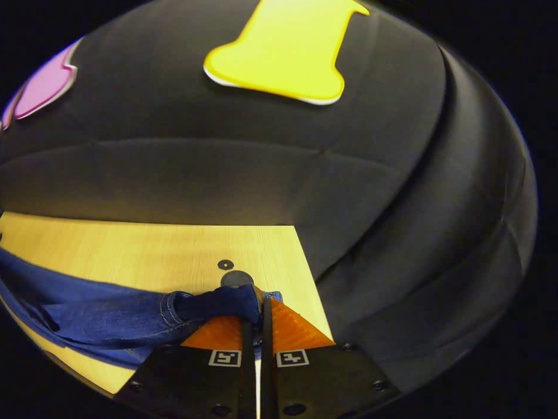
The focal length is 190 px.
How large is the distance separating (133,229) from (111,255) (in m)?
0.13

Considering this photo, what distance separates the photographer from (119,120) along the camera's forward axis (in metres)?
0.21

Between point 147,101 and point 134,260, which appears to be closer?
point 147,101

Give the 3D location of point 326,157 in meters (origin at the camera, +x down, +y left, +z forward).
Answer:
(-0.146, -0.120, 0.445)

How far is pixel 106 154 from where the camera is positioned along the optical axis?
24.8 cm

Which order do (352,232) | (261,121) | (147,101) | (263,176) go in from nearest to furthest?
(147,101) < (261,121) < (263,176) < (352,232)

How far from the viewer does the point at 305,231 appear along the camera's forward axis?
71.8cm

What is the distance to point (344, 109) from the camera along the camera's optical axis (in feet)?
1.13

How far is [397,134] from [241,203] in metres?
0.50

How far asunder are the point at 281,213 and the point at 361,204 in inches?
11.51

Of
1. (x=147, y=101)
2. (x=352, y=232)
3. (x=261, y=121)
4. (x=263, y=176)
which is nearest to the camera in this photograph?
(x=147, y=101)

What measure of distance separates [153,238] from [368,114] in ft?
2.39

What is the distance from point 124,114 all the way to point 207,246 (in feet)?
1.58

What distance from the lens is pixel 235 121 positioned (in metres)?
0.30

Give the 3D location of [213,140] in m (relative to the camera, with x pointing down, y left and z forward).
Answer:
(-0.150, 0.121, 0.323)

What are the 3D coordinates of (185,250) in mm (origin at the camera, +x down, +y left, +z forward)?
(142, 284, 515)

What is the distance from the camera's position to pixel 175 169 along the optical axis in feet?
1.12

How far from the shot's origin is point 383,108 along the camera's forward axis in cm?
35.5

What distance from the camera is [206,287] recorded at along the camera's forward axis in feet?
1.47

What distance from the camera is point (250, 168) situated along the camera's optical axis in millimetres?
408

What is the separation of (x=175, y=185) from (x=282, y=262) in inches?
16.59

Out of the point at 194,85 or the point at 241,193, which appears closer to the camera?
the point at 194,85
